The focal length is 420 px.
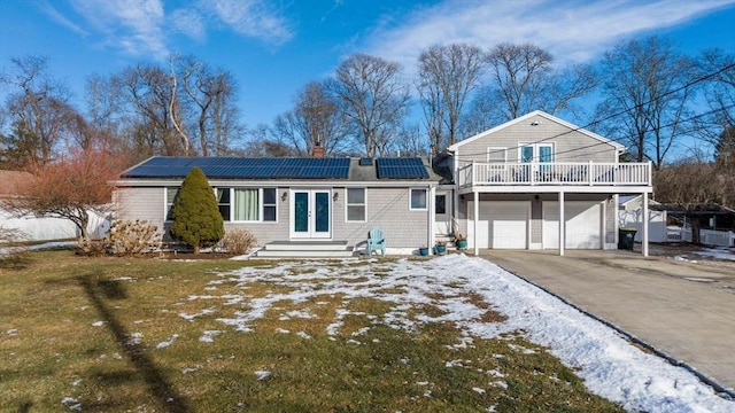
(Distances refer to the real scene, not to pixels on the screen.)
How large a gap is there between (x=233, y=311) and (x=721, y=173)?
20.9 metres

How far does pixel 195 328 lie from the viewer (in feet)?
19.1

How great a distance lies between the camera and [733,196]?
17.6 metres

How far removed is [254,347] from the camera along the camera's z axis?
5078 mm

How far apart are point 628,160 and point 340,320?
110ft

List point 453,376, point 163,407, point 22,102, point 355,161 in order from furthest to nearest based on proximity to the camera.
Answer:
point 22,102
point 355,161
point 453,376
point 163,407

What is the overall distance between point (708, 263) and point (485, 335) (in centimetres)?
1213

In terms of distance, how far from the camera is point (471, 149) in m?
17.7

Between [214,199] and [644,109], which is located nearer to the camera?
[214,199]

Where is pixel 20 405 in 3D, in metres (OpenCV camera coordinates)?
(-3.01, 1.72, 3.60)

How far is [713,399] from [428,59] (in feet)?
121

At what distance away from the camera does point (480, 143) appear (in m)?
17.7

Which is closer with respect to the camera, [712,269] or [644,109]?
[712,269]

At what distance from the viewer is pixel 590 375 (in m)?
4.24

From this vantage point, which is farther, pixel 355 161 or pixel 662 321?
pixel 355 161

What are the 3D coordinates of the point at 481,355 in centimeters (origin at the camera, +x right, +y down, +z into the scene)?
(133, 173, 484)

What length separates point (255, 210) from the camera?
1530 centimetres

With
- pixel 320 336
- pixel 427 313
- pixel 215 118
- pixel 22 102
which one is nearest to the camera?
pixel 320 336

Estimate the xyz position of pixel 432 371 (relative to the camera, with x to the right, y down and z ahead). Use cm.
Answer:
(68, 172, 434)

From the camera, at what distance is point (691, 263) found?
43.4 ft

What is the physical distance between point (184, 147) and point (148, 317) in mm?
32606

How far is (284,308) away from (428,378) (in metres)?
3.52

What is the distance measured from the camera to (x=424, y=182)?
15062mm
